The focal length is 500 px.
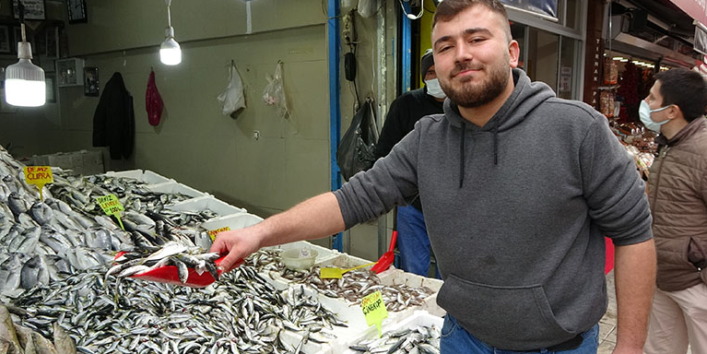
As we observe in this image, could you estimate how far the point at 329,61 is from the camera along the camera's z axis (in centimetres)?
607

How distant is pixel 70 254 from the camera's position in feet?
11.6

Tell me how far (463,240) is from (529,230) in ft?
0.73

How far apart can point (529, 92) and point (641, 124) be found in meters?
10.5

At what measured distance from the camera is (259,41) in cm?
717

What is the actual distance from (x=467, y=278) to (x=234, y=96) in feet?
20.8

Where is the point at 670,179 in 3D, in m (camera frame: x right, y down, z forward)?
(1.93, 0.01, 3.06)

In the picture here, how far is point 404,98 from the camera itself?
14.0ft

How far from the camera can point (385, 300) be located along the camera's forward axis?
347 cm

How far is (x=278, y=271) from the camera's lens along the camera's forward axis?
159 inches

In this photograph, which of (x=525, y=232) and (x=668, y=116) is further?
(x=668, y=116)

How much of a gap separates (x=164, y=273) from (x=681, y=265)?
2.90 m

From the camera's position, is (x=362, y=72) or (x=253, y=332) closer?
(x=253, y=332)

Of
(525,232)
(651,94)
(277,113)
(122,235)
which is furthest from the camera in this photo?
(277,113)

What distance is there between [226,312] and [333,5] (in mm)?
3988

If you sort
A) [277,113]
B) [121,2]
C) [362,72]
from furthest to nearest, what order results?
1. [121,2]
2. [277,113]
3. [362,72]

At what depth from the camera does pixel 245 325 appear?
3005 mm

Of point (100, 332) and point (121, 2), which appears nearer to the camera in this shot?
point (100, 332)

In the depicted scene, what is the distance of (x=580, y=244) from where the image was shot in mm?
1673

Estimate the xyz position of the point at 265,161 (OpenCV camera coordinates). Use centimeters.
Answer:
(-130, -23, 742)

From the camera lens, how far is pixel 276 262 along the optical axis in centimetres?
425

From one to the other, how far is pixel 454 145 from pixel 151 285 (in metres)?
2.39

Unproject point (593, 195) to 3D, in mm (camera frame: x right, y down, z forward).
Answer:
(774, 61, 1623)
